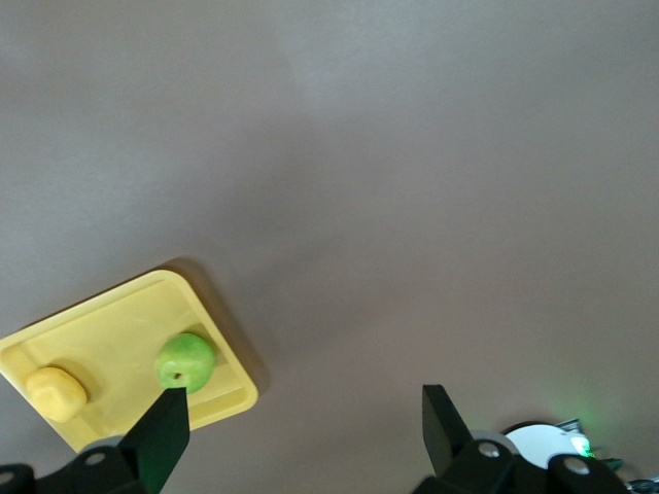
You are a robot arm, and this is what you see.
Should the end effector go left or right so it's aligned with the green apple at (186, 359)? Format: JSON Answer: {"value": "left"}
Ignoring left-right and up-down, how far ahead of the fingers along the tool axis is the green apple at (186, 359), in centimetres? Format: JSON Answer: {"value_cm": 37.1}
